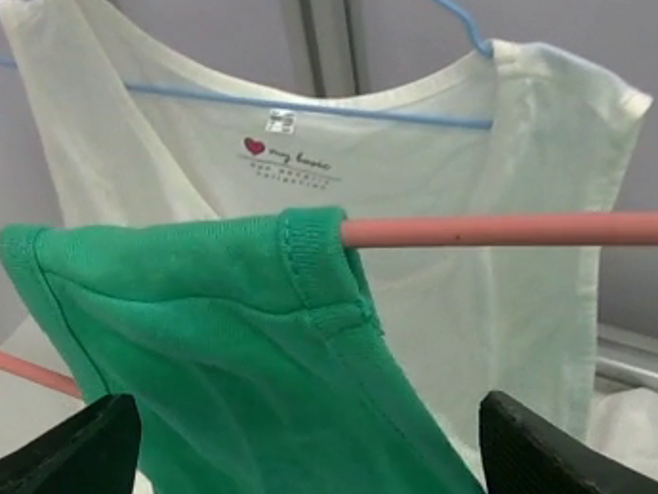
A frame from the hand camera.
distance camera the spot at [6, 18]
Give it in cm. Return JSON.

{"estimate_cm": 44.5}

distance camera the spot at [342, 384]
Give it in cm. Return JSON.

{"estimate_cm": 13.1}

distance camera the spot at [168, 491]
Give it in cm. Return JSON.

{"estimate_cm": 16.9}

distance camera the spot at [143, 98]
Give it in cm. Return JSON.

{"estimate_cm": 45.2}

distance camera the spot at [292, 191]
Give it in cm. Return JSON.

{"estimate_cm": 46.1}

